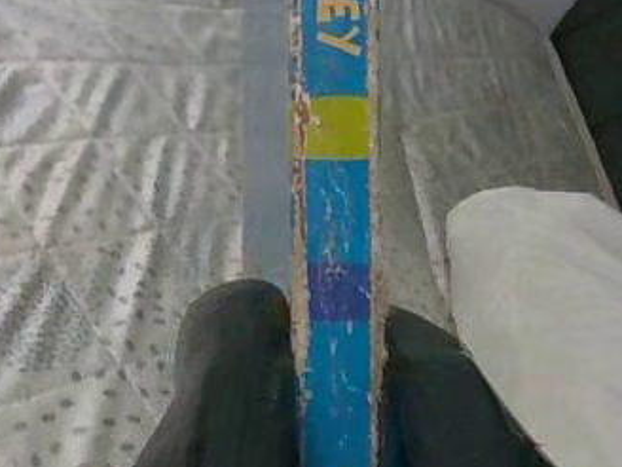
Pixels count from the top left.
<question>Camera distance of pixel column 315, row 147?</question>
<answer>~3.1 inches.</answer>
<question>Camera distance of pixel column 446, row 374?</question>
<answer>~2.9 inches.</answer>
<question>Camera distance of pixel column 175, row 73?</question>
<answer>~27.9 inches.</answer>
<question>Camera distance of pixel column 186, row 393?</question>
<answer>~2.9 inches.</answer>
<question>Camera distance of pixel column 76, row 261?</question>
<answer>~19.6 inches.</answer>
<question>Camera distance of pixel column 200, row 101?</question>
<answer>~27.4 inches.</answer>
